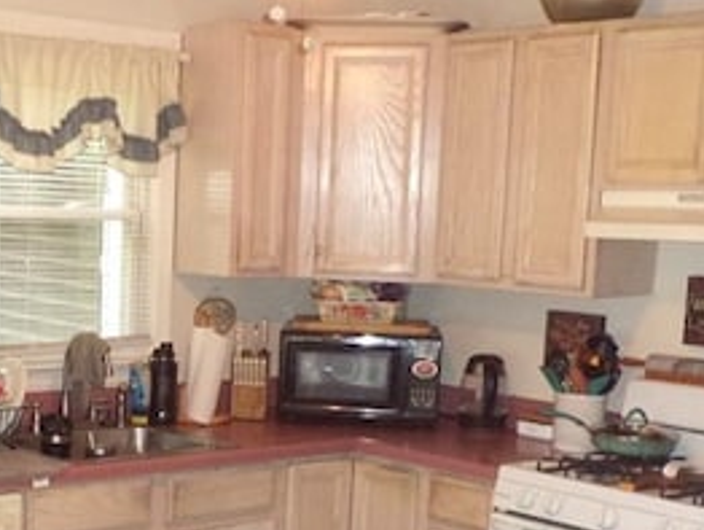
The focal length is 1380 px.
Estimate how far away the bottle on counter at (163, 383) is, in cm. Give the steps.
Edge pixels: (164, 341), (163, 425)
Real span ≈ 27.3 cm
Apparent span = √((164 - 163)² + (425 - 341)²) = 84 px
Depth = focal length · real span / apparent span = 1380 · 27.3 / 84 = 448.5 cm
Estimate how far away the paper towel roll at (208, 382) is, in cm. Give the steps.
Edge pixels: (212, 329), (200, 425)
Real span ≈ 31.8 cm
Apparent span = √((212 - 200)² + (425 - 329)²) = 97 px
Depth = focal length · real span / apparent span = 1380 · 31.8 / 97 = 452.4 cm
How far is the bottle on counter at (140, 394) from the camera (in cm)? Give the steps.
Edge pixels: (138, 362), (138, 425)
Real span ≈ 20.5 cm
Apparent span = 425 - 362 = 63 px
Depth = focal length · real span / apparent span = 1380 · 20.5 / 63 = 449.0 cm
